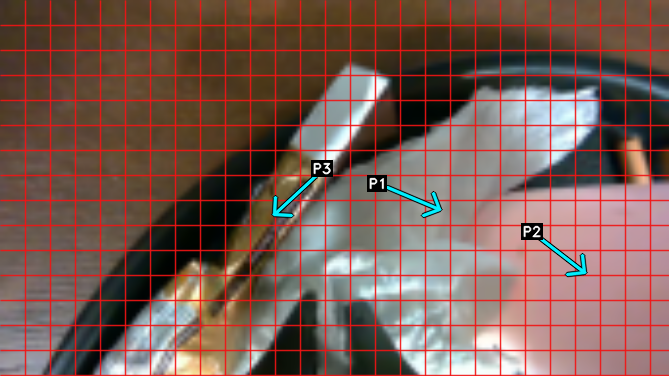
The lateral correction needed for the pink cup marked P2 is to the right.
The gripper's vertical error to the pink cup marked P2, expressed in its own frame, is 18mm up.
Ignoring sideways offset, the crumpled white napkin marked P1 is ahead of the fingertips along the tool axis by 29mm.
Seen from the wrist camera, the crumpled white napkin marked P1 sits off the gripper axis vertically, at 16mm up.
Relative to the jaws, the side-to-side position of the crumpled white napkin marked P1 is 36mm right.
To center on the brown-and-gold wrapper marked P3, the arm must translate left.
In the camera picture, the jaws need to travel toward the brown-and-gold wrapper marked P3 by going up.
